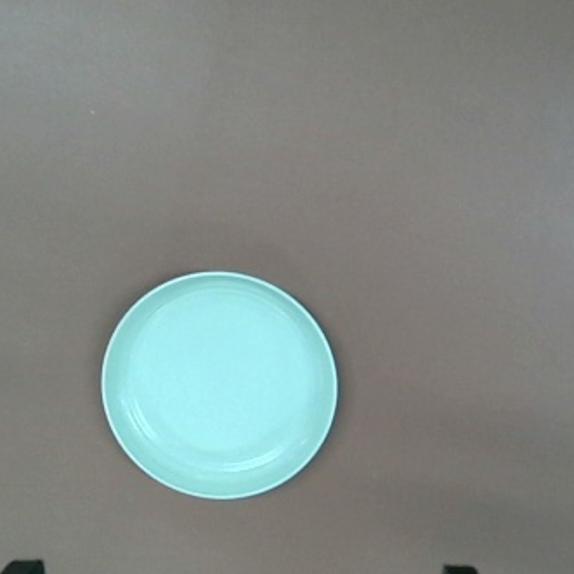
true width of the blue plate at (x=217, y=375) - 19.9 cm
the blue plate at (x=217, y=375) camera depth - 58.3 cm
